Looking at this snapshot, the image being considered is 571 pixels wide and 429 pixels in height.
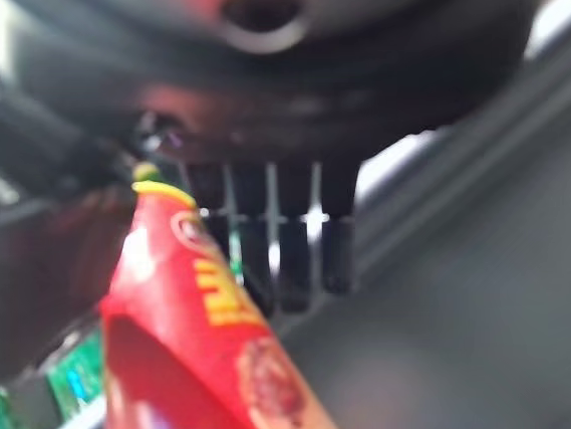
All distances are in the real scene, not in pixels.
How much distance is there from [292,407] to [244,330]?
2.2 centimetres

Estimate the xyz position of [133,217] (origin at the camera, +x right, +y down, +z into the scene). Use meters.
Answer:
(-0.034, 0.001, 0.068)

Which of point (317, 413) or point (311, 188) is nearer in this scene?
point (317, 413)

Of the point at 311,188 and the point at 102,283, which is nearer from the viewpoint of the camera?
the point at 102,283

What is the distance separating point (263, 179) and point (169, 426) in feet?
0.24

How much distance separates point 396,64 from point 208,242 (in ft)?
0.24

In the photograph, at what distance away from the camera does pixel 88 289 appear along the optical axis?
7.1 cm

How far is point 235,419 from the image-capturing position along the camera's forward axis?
0.213 ft

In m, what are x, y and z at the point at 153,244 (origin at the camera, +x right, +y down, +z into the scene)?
(-0.039, 0.009, 0.089)

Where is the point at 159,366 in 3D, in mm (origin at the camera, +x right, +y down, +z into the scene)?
(-31, 37, 72)

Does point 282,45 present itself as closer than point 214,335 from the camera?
Yes

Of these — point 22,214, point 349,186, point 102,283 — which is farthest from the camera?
point 349,186

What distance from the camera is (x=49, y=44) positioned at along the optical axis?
0.156ft

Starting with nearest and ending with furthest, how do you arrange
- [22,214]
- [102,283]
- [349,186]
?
1. [22,214]
2. [102,283]
3. [349,186]

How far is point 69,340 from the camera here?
0.242 ft

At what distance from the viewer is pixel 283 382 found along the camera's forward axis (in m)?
0.08

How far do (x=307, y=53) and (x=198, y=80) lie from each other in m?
0.02

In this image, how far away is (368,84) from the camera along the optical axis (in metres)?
0.06

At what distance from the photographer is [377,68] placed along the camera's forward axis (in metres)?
0.05

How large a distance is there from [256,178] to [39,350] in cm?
7.4

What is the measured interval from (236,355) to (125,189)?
0.05 meters

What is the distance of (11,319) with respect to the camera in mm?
59

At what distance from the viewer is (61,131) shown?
5.3 centimetres
